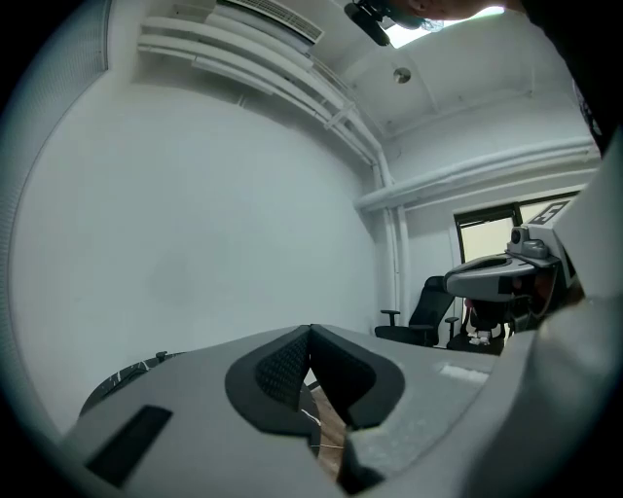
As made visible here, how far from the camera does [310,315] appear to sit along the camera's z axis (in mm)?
1184

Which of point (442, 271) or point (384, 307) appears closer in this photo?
point (442, 271)

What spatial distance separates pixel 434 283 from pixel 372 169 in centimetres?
181.7

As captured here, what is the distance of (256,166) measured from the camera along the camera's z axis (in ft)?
3.47

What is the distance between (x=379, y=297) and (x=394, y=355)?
2.25 m

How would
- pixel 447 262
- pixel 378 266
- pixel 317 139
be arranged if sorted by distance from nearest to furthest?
pixel 447 262
pixel 317 139
pixel 378 266

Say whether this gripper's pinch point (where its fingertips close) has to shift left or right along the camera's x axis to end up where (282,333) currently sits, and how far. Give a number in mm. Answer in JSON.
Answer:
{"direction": "left", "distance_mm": 27}

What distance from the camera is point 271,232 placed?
107.1 cm

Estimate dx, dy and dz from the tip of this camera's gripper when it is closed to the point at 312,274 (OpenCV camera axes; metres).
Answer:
(0.007, 0.169, 1.163)

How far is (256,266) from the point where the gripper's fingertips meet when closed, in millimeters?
929

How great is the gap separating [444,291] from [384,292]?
78.6 cm

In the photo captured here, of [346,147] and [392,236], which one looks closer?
[392,236]

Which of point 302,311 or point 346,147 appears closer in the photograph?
point 302,311

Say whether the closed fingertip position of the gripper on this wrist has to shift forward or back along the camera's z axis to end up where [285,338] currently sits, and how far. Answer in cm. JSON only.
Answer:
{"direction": "back", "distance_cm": 2.9}

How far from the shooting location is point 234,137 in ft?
3.10

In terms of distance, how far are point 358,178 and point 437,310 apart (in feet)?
7.03

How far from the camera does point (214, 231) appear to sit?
806 millimetres

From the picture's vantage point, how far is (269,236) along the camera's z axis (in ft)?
3.45

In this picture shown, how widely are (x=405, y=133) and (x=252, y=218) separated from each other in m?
2.52

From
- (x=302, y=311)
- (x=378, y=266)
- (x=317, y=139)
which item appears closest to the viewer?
(x=302, y=311)

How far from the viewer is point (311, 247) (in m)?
1.32

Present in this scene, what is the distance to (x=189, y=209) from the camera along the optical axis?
2.347 ft

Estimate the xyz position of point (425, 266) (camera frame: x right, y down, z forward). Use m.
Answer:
(1.421, 0.205, 1.545)

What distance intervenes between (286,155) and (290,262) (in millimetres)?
1043

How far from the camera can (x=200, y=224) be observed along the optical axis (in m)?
0.75

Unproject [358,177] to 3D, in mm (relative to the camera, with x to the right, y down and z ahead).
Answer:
(782, -1191, 2214)

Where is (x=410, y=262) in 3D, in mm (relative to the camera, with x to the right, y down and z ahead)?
(1291, 164, 1699)
